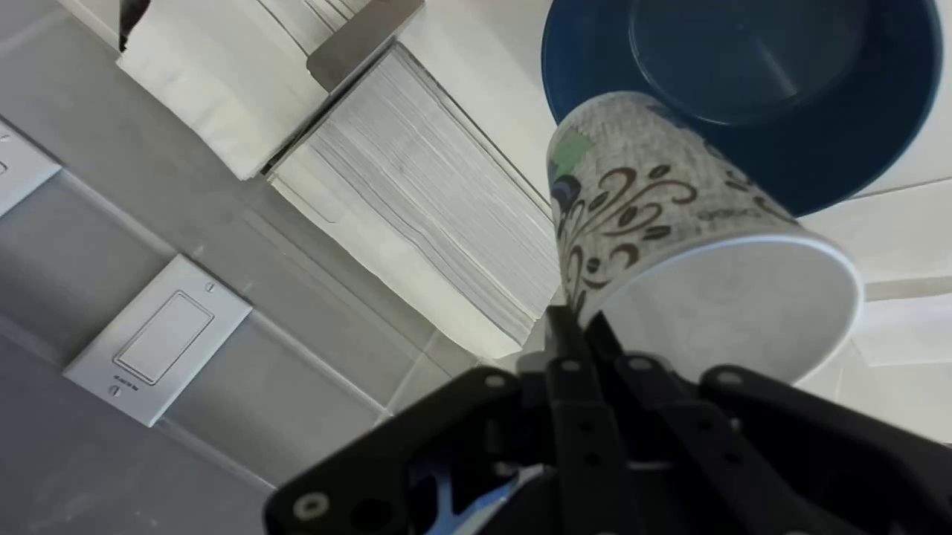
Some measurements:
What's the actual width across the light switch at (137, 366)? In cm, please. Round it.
7 centimeters
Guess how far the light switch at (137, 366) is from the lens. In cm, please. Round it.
41 centimeters
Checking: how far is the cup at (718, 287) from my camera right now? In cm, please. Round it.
19 centimeters
